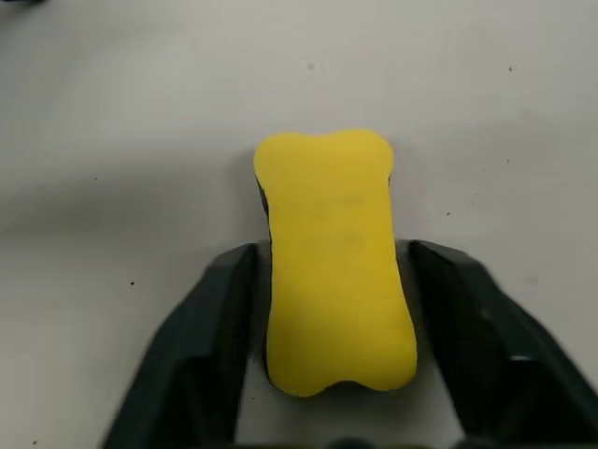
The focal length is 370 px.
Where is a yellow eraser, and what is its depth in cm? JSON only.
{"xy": [336, 263], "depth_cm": 8.8}
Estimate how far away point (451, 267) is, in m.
0.08
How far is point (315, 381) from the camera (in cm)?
8.1
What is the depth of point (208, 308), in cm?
6.9
